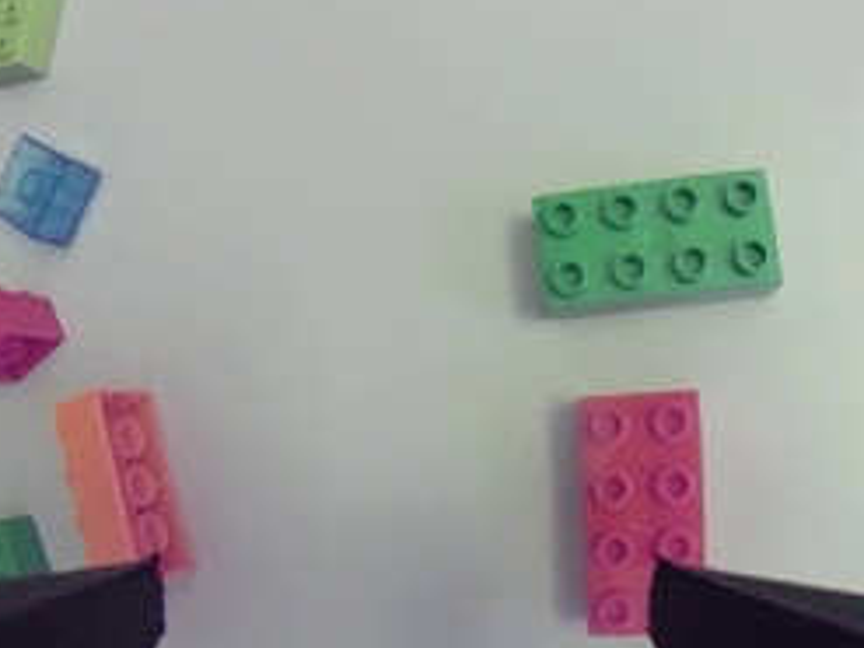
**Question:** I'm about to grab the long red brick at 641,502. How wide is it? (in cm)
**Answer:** 3.2 cm.

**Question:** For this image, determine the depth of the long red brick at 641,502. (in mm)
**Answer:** 194 mm.

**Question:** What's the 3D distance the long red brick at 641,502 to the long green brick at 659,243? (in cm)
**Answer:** 6.6 cm.

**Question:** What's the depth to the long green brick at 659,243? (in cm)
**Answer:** 19.7 cm.

